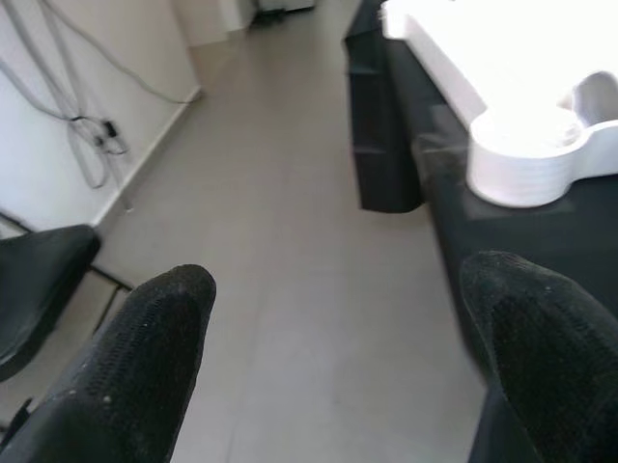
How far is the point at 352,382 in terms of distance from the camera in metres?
0.89

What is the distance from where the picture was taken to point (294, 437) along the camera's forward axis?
82.3 cm

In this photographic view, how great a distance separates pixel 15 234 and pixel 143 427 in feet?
3.70

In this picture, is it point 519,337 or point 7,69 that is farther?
point 7,69

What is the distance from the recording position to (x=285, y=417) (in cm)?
85.6

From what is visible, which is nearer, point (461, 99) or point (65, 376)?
point (65, 376)

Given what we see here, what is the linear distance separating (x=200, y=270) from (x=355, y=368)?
88.2 cm

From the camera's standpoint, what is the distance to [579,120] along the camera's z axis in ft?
0.79

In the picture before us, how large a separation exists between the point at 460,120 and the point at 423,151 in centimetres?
4.6

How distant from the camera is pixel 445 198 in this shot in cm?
25.1

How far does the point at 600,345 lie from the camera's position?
2.44 inches

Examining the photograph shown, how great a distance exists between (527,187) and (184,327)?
20.5 centimetres

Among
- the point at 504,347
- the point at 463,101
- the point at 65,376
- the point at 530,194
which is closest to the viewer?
the point at 65,376

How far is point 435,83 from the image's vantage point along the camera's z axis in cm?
36.9

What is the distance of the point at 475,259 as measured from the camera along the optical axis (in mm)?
97

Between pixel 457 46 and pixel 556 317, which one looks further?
pixel 457 46

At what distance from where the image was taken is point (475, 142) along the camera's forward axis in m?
0.23

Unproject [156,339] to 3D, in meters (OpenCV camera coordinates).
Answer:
(-0.028, 0.019, 0.071)

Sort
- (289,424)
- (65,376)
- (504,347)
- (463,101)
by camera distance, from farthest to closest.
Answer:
(289,424) → (463,101) → (504,347) → (65,376)

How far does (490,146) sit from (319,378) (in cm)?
79.4

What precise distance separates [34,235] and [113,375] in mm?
1033

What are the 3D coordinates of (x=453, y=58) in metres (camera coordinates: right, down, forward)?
(0.117, -0.146, 0.328)

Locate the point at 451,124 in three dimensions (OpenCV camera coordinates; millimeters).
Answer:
(108, -84, 308)
